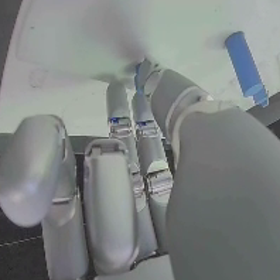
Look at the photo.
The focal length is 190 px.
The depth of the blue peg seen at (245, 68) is 11.5 cm.
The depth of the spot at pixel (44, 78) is 14.3 cm.
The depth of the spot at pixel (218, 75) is 19.9 cm.
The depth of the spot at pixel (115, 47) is 13.3 cm.
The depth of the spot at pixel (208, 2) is 10.8 cm.
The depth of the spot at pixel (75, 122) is 22.0 cm.
